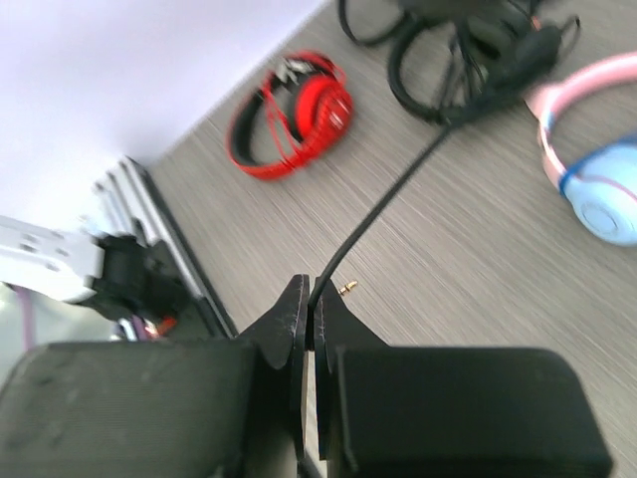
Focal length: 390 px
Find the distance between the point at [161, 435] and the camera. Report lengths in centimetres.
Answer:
3.0 centimetres
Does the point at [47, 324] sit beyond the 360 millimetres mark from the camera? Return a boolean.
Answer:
true
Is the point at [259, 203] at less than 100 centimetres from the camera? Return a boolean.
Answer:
true
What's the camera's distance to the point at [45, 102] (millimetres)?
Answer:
577 millimetres
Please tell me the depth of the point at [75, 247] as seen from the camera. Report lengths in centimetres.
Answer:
39.7 centimetres
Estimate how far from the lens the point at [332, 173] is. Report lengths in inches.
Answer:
20.5 inches
